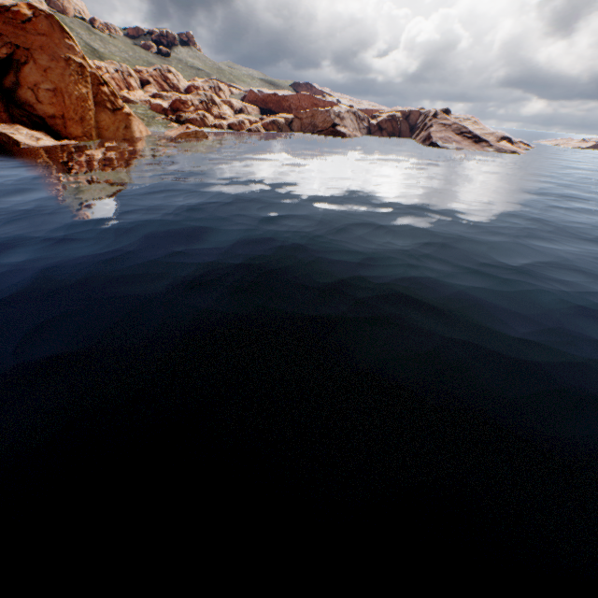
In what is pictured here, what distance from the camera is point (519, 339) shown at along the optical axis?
14297 millimetres

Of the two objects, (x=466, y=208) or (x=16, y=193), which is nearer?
(x=16, y=193)

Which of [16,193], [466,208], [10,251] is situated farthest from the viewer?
[466,208]

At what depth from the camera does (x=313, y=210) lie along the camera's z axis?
29.3 metres

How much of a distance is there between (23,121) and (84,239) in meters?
51.2

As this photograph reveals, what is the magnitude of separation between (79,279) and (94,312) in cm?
360

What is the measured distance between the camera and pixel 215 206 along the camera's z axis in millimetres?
28250

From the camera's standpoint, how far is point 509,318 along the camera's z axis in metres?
15.8

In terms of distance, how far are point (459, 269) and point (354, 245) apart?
24.2 ft

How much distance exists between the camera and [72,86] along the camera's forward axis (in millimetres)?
52969

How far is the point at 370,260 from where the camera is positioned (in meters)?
20.6

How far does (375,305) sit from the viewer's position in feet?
52.4

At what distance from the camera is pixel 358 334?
45.3ft

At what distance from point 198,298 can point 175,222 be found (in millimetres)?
11582

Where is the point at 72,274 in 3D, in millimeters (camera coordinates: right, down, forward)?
(-12504, -1366, 16500)

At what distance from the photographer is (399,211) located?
102 ft

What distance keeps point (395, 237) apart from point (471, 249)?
19.1 feet

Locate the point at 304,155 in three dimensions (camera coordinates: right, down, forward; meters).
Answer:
(1.02, -28.53, 59.47)

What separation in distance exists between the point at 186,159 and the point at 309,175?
67.0ft

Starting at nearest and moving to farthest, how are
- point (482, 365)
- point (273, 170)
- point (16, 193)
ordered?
point (482, 365), point (16, 193), point (273, 170)

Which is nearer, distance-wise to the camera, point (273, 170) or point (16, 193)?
point (16, 193)

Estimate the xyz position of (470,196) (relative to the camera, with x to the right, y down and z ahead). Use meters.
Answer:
(22.40, -13.37, 39.06)

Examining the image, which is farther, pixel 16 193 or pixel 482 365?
pixel 16 193
